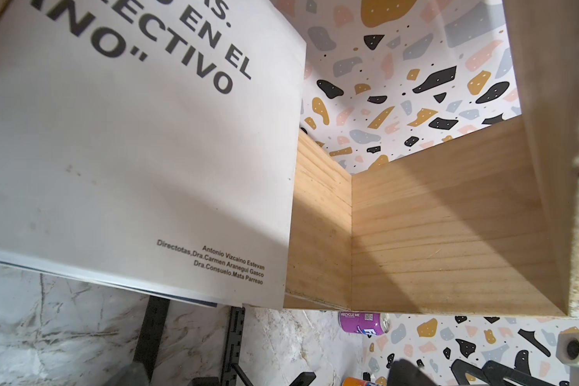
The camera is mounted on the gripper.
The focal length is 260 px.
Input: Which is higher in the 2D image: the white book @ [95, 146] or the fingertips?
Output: The white book @ [95, 146]
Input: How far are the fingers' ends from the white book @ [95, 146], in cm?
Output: Around 10.8 cm
